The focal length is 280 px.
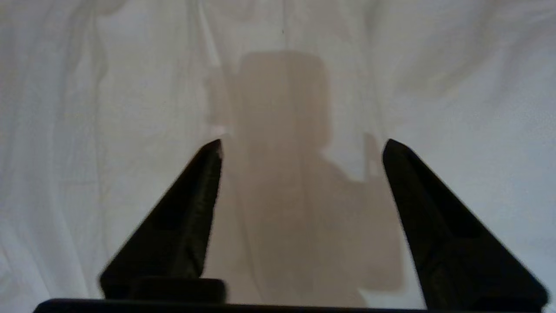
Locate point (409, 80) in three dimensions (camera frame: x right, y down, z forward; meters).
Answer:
(0.094, -0.058, 0.207)

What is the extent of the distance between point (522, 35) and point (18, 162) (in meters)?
0.363

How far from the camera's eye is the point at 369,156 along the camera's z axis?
19.8 centimetres

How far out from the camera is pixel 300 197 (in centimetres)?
20.8

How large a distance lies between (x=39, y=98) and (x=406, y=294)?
0.980ft

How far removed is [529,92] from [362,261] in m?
0.163

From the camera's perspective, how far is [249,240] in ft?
0.691

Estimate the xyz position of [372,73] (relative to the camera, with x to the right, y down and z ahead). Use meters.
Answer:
(0.069, -0.064, 0.212)

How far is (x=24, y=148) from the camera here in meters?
0.194

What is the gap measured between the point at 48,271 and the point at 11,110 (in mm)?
127

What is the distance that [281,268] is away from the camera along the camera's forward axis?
0.209m

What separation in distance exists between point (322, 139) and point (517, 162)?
0.441ft

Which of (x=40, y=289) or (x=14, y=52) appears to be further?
(x=14, y=52)

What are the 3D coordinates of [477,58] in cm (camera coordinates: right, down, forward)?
(14.1, -7.3, 20.2)

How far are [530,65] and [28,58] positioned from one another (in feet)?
1.216

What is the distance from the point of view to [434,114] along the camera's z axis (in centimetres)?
19.7

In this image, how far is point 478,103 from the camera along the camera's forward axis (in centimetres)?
19.5

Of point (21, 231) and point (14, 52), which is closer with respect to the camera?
point (21, 231)

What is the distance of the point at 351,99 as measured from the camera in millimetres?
205

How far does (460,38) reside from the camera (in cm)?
21.1
